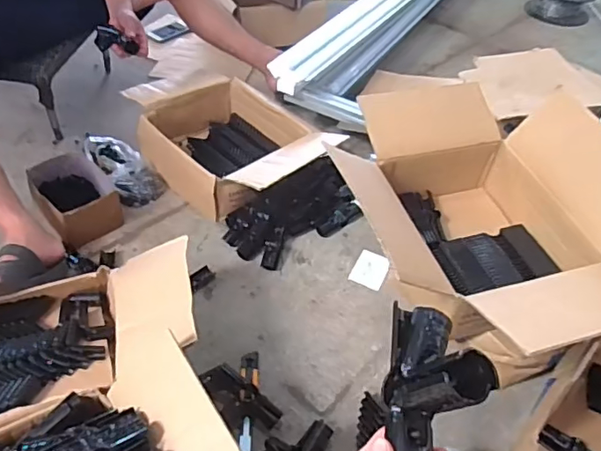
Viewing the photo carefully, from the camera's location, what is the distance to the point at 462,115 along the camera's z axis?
3.519 ft

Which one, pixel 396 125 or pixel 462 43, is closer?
pixel 396 125

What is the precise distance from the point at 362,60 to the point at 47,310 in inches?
41.80

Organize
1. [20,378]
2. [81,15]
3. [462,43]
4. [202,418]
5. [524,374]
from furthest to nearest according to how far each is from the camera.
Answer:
[462,43] → [81,15] → [524,374] → [20,378] → [202,418]

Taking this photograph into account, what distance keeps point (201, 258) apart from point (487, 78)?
0.944 m

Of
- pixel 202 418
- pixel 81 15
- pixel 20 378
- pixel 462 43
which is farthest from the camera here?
pixel 462 43

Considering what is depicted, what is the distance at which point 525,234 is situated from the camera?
1.038 meters

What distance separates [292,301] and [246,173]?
28.5 centimetres

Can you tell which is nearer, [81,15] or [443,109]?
[443,109]

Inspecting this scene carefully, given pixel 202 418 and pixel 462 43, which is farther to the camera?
pixel 462 43

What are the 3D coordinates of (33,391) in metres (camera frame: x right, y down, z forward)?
(-0.426, 0.263, 0.855)

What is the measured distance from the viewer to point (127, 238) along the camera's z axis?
1.184 m

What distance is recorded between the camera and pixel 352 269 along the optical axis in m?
1.176

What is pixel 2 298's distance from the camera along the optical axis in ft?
3.062

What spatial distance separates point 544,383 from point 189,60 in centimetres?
137.3

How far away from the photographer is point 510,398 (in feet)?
3.333

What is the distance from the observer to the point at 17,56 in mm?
1226

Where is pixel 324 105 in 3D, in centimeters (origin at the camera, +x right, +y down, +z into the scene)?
(5.8, -31.6, 143.8)

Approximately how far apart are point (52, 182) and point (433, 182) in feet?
2.783

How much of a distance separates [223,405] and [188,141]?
738mm

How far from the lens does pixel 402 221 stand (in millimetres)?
875

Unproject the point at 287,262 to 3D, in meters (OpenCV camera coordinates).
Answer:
(-0.031, 0.078, 1.168)

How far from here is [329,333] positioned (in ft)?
3.443
